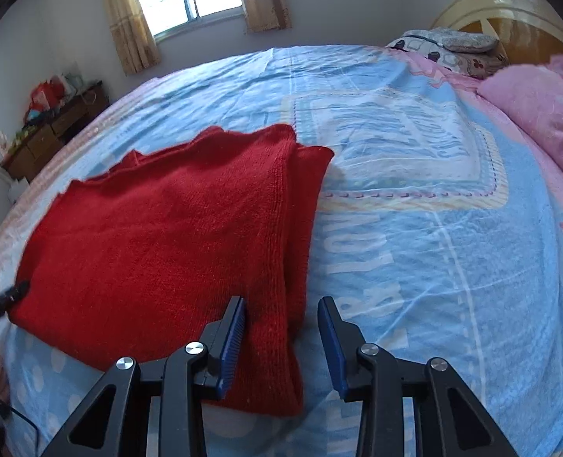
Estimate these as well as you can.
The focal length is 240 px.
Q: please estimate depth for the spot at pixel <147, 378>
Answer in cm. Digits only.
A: 5.8
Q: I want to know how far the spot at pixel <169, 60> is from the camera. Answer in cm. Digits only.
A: 154.7
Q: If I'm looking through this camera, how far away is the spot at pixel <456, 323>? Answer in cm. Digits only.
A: 10.5
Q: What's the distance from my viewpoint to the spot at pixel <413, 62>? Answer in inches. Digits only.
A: 21.9
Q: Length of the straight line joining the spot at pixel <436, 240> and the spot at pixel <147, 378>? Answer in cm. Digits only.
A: 18.3
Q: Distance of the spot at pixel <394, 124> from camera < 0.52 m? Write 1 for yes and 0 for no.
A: 1
